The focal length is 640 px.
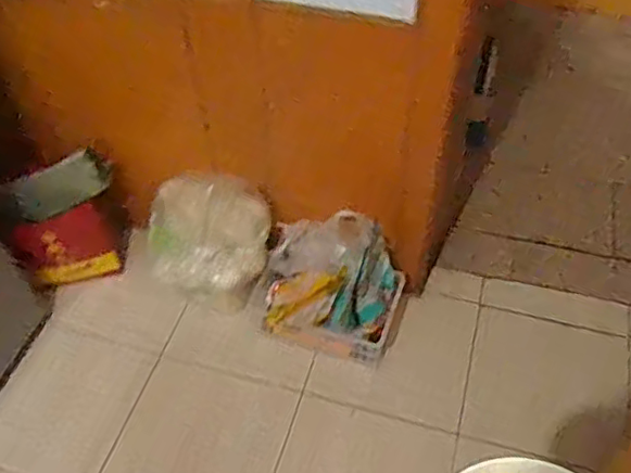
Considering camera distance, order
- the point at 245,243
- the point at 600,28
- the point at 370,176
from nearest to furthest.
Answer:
the point at 245,243 → the point at 370,176 → the point at 600,28

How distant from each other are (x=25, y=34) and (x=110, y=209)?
1.581ft

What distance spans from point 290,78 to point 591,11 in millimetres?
1208

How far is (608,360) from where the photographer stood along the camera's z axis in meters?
1.594

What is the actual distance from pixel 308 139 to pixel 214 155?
0.261 m

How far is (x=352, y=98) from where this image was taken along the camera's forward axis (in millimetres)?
1568

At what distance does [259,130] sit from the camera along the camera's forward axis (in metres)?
1.699

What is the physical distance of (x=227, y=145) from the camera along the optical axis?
172.2 cm

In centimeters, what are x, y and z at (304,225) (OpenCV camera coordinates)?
(-2.8, -2.9, 165.0)

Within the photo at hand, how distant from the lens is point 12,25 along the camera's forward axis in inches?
54.72

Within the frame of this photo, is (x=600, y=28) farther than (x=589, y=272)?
Yes

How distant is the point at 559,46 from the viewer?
2122 mm

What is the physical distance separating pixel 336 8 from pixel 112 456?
1110mm

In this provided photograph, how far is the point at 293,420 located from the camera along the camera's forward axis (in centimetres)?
154.8

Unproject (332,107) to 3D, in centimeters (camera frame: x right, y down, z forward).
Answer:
(4.3, -32.1, 160.9)

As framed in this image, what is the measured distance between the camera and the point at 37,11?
1409 millimetres

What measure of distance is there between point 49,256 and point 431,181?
996 millimetres

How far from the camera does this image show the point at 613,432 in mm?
1505

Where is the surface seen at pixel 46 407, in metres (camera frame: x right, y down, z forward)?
(-0.669, 0.425, 1.601)

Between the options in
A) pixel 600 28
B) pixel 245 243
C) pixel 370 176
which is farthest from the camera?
pixel 600 28

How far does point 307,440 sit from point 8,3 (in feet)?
3.845

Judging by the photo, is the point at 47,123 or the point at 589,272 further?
the point at 589,272
